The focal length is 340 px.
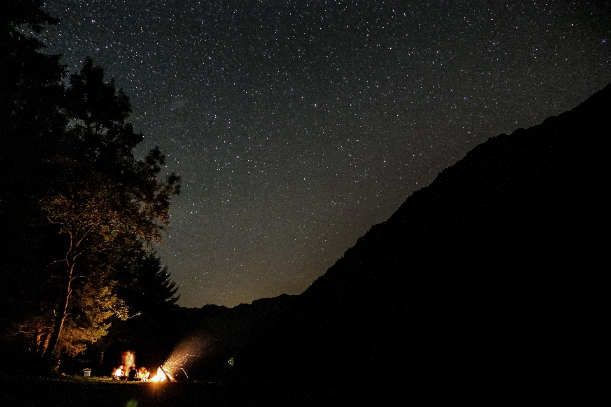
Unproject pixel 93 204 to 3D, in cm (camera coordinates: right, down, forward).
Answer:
(-783, 4, 1241)

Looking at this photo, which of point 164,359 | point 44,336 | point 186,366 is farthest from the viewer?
point 186,366

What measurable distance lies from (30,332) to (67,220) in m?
5.67

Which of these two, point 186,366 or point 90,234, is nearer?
point 90,234

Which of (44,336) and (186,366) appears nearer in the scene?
(44,336)

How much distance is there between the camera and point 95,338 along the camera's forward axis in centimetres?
1527

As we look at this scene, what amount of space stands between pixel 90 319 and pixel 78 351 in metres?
1.99

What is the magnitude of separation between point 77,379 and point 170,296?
23.3 m

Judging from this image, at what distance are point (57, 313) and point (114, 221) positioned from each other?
13.8 feet

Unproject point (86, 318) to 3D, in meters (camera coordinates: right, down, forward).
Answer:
(-9.77, 5.12, 14.96)

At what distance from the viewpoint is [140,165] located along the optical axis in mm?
14047

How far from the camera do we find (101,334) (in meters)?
15.5

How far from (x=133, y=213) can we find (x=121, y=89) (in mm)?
5206

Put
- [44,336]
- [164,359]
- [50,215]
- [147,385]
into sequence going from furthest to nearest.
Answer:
[164,359] → [44,336] → [50,215] → [147,385]

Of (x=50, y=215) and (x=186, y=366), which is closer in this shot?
(x=50, y=215)

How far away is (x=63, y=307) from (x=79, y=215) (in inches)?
132

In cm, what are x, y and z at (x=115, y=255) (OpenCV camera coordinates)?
(-840, 229, 1484)

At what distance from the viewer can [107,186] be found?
12594 mm

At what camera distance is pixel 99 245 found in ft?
44.4

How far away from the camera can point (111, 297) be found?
47.8 ft

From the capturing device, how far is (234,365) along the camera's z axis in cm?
2108

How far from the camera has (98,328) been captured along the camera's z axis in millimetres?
15562

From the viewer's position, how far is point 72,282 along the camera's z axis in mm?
14586
